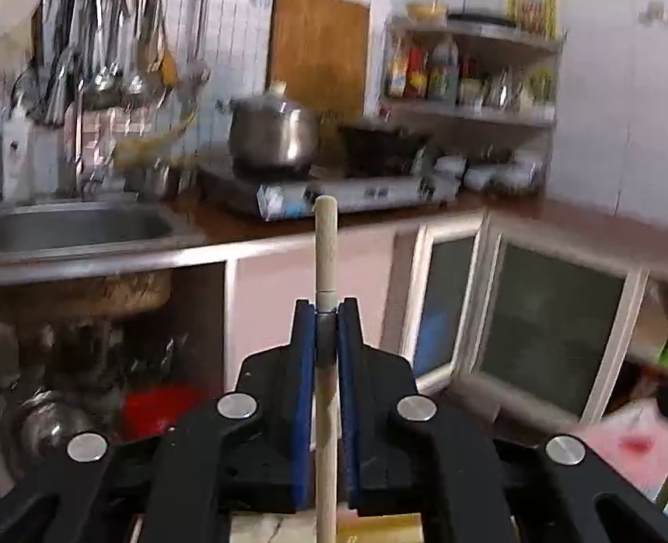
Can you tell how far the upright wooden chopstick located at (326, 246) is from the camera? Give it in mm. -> 137mm
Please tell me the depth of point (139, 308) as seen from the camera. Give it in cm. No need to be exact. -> 95cm
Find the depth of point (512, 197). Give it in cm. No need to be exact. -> 177cm
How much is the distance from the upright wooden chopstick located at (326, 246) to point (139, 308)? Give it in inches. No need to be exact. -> 36in
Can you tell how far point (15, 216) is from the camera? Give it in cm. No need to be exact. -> 94cm
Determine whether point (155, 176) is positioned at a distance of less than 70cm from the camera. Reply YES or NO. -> NO
